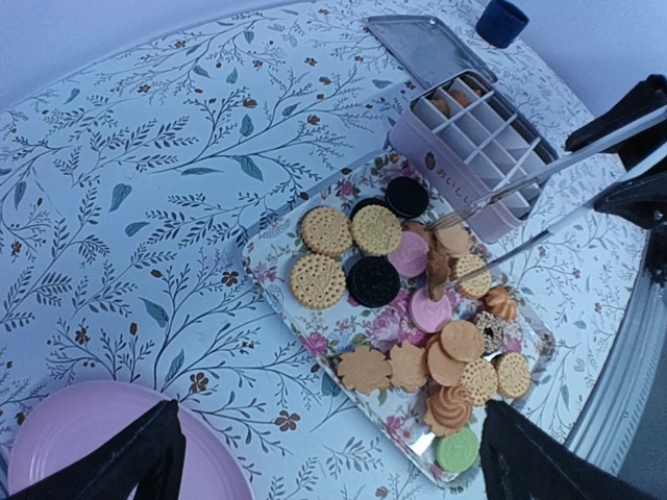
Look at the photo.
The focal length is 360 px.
the floral tray distance to camera:
29.1cm
the tan round cookie @ (318,276) width across:
4.7cm
larger camera distance the tan round cookie @ (318,276) or the pink divided box @ (469,153):
The pink divided box
Euclidean distance the floral tray @ (329,332) to the pink divided box @ (469,153):
24.0cm
